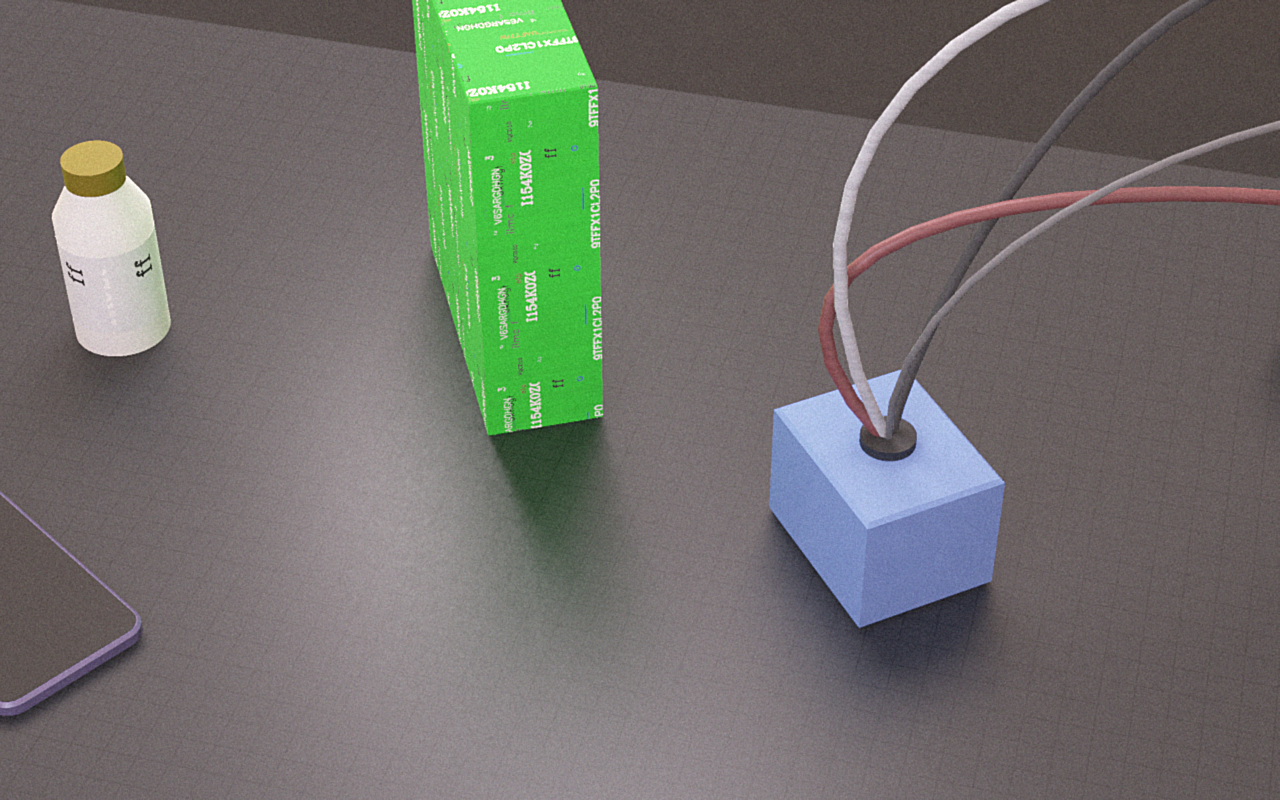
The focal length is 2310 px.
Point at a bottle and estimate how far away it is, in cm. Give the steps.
Location: (109, 253)
Edge pixels: (88, 141), (128, 354)
Size in pixels = √((128 − 88)² + (354 − 141)²) = 217 px
Physical size ≈ 11.2 cm
Depth = focal length × physical size ÷ size in pixels = 2310 × 11.2 ÷ 217 = 119.2 cm
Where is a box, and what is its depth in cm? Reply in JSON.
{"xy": [515, 203], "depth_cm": 104.8}
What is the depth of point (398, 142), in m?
1.326
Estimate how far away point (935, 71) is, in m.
0.947
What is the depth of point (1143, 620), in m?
1.038
